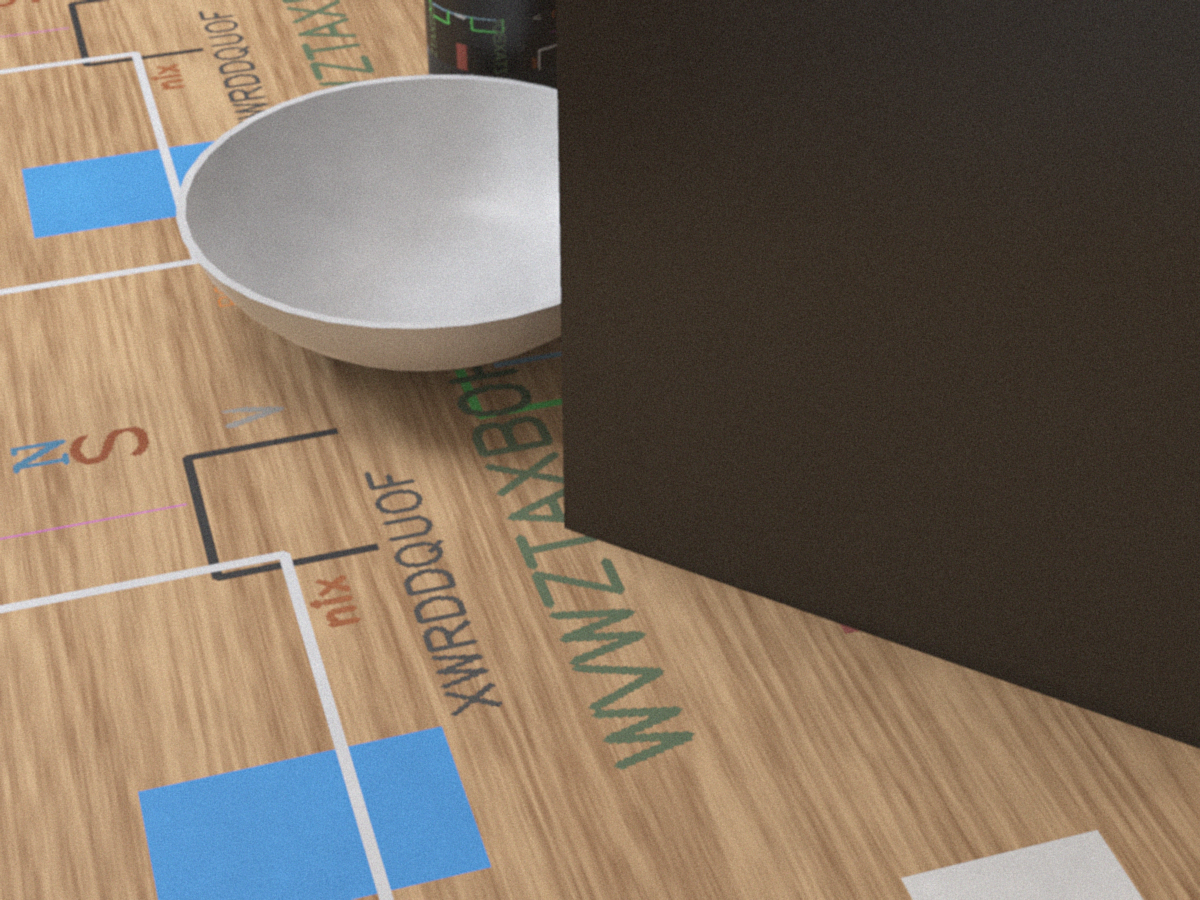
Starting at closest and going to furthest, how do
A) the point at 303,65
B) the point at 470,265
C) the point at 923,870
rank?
the point at 923,870 → the point at 470,265 → the point at 303,65

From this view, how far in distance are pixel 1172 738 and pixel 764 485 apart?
13.0cm

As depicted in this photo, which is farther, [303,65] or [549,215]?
[303,65]

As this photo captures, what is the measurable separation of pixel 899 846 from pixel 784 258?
0.505ft

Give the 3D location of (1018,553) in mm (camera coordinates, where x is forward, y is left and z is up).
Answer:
(572, -111, -28)

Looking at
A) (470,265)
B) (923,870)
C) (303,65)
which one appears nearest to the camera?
(923,870)

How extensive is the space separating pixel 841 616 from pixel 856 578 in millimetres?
16

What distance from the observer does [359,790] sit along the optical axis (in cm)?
56.6

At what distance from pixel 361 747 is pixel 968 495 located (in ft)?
0.577

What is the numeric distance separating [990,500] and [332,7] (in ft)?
1.571

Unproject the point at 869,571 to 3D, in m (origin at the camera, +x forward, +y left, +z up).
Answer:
(0.601, -0.075, -0.034)

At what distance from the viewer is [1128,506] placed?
54.6 centimetres

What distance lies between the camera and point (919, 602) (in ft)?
1.963

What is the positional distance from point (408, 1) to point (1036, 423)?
48.2 centimetres

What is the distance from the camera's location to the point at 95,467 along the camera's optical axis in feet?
2.222

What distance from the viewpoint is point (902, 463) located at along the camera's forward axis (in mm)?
574

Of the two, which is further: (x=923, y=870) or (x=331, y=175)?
(x=331, y=175)

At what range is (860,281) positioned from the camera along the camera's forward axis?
549 millimetres

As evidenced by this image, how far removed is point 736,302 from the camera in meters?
0.572

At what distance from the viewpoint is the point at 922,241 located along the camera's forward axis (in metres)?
0.533

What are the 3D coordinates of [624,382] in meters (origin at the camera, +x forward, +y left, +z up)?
(0.608, -0.007, 0.019)

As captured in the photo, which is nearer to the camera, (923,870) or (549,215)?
(923,870)

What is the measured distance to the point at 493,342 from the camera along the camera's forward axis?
0.674 meters
